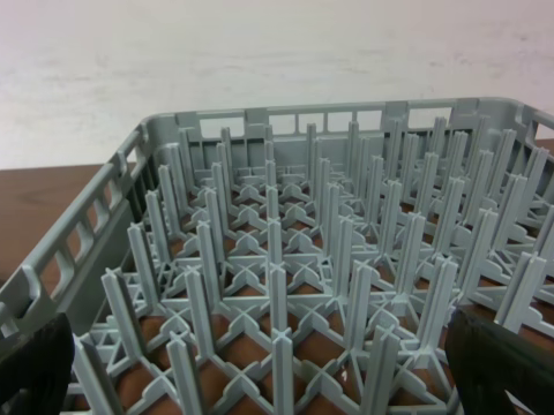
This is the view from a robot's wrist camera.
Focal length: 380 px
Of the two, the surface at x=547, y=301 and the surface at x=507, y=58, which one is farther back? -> That's the surface at x=507, y=58.
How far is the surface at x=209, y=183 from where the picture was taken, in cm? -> 49.0 cm or so.
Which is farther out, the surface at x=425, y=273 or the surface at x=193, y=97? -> My answer is the surface at x=193, y=97.
